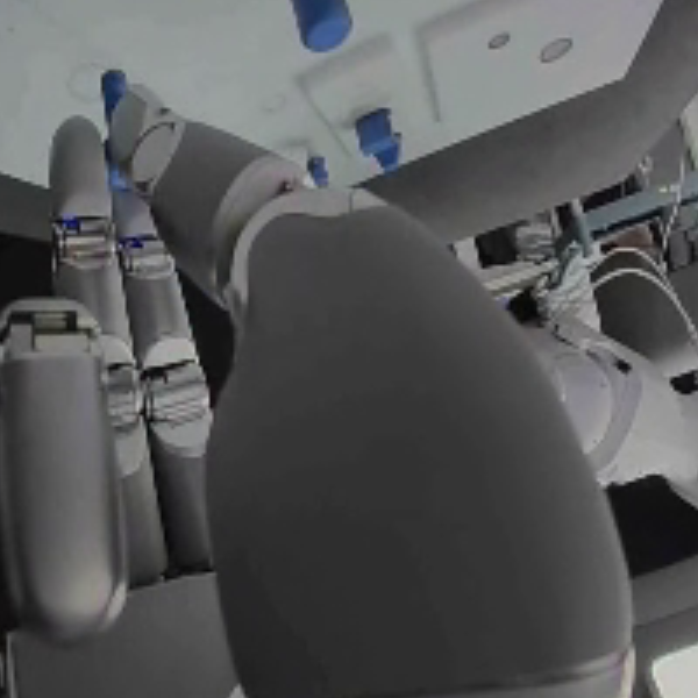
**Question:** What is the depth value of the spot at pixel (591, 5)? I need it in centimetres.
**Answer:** Looks like 22.8 centimetres.

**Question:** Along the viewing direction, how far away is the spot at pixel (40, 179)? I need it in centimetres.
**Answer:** The camera is 22.9 centimetres from the spot at pixel (40, 179).

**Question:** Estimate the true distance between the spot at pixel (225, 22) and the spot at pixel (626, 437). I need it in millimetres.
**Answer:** That's roughly 418 millimetres.

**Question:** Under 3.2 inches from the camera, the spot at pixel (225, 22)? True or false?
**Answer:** false

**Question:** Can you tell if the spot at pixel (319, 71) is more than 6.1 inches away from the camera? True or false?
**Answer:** true

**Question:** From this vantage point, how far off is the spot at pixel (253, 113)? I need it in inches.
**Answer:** 9.6 inches or so.

